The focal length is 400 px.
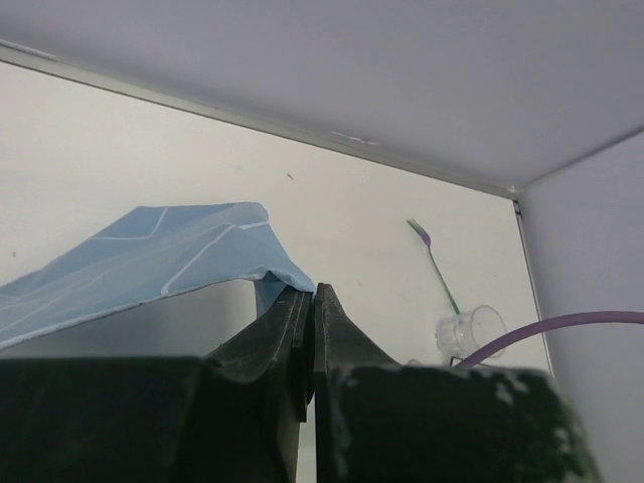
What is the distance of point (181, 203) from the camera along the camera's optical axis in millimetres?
537

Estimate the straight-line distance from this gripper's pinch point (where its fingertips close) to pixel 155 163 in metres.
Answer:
0.47

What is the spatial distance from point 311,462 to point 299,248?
0.29m

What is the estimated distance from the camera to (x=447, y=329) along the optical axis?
0.66 meters

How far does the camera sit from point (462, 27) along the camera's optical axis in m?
0.52

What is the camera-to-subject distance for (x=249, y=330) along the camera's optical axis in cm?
9.5

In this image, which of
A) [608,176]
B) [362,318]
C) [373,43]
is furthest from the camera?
[608,176]

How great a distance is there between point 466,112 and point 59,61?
0.62 m

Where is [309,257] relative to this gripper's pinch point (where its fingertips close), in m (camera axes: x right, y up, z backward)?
(-0.021, -0.002, -0.459)

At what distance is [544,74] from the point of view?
61.0 centimetres

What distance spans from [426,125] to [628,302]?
0.51 metres

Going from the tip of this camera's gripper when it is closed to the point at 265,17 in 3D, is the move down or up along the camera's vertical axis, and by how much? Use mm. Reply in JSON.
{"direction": "up", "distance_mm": 301}

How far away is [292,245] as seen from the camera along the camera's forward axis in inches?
23.66

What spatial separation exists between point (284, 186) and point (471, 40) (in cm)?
34.0

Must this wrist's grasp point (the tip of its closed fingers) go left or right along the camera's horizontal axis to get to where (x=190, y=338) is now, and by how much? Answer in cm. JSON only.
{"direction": "left", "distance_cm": 16.4}

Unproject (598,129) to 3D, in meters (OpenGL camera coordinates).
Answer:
(0.529, 0.226, -0.757)

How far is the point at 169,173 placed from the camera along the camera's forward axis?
543mm

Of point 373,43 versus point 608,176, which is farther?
point 608,176

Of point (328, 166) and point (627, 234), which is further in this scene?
point (627, 234)

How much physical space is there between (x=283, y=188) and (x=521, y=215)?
0.63m

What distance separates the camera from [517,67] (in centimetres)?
59.3

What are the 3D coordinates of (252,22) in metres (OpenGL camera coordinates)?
(-0.094, 0.282, -0.495)

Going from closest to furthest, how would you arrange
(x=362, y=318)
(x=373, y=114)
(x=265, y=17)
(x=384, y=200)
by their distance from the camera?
(x=265, y=17) < (x=362, y=318) < (x=373, y=114) < (x=384, y=200)

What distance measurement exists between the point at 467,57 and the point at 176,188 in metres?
0.46

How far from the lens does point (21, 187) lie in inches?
17.76

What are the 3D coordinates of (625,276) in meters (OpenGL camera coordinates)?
(0.577, -0.060, -0.751)
